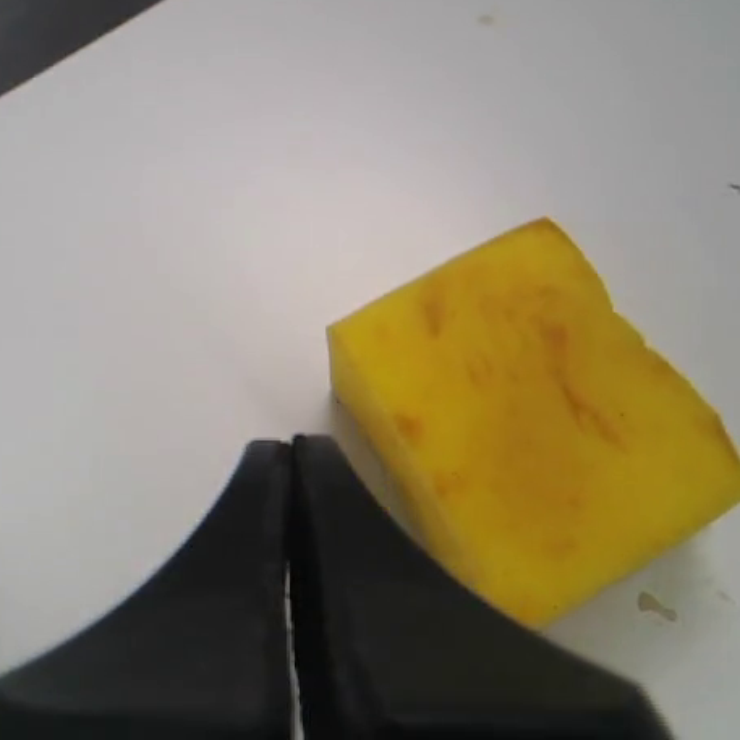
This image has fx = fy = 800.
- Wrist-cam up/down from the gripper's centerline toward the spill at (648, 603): Down.
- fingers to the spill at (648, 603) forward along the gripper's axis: 6 inches.
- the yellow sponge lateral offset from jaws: Right by 4 inches.
